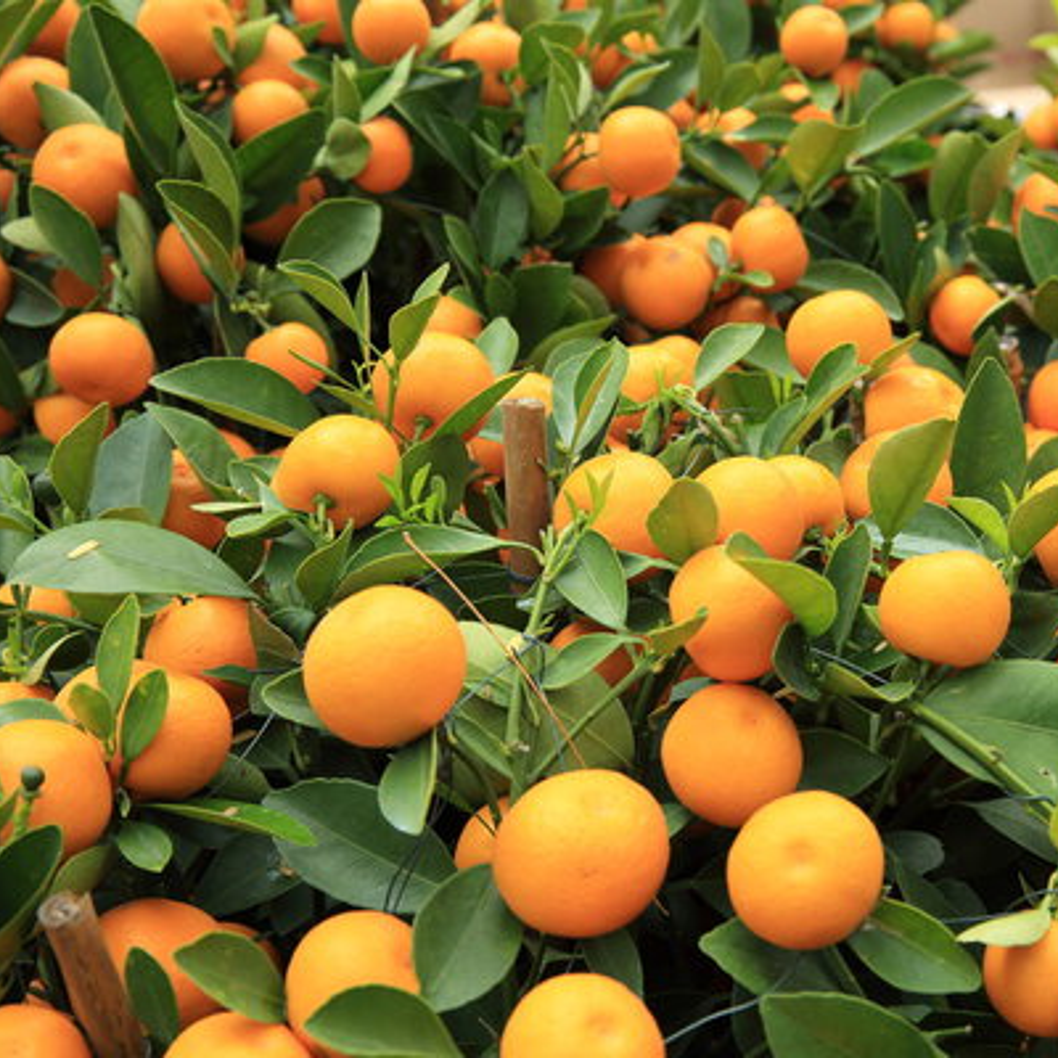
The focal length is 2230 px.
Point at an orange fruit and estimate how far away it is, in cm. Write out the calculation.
Location: (580, 853)
Edge pixels: (501, 895), (662, 810)
Span in pixels = √((662 - 501)² + (895 - 810)²) = 182 px
Actual span ≈ 4.5 cm
Distance from the camera = focal length × actual span / span in pixels = 2230 × 4.5 / 182 = 55.1 cm
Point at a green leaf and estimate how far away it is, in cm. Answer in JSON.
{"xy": [1046, 723], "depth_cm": 59.2}
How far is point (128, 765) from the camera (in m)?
0.591
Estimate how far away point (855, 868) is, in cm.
54.9
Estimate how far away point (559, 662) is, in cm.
59.7
